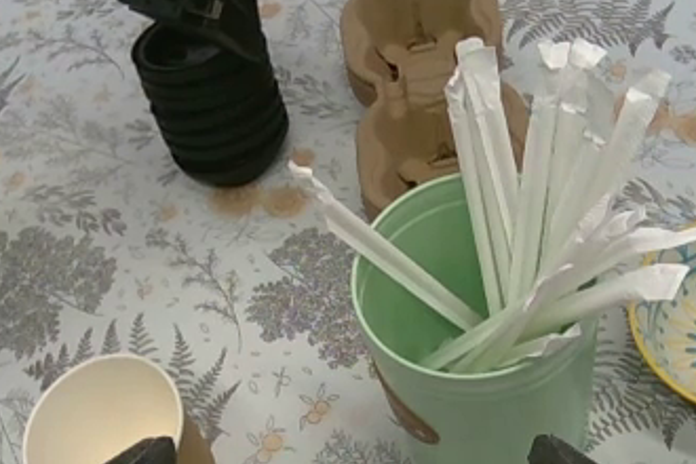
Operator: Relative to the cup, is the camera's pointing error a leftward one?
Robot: no
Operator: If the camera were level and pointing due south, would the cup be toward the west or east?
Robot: east
